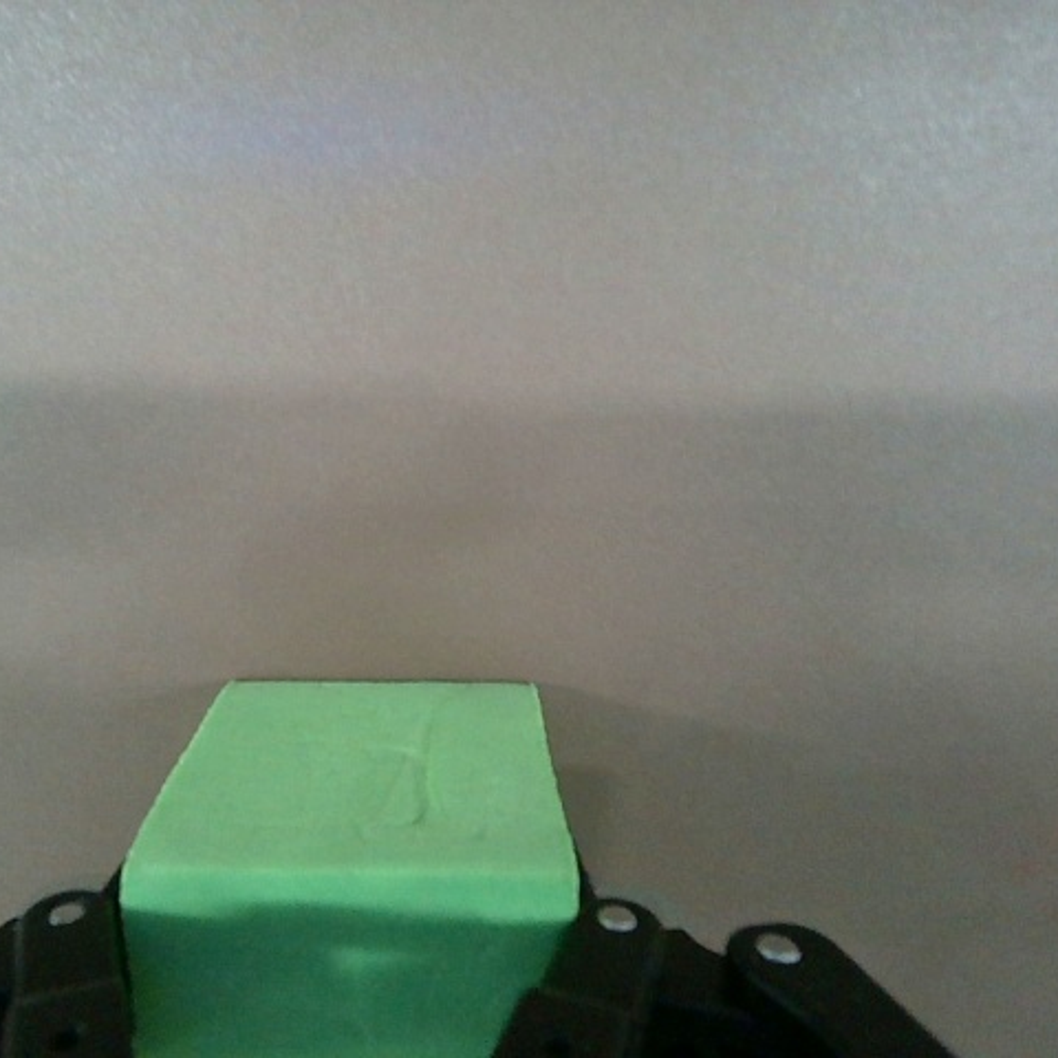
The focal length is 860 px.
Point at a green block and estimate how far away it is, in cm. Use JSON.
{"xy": [351, 871], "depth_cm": 10.3}
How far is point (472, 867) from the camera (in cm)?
10.4
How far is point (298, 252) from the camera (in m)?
0.142
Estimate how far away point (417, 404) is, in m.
0.149
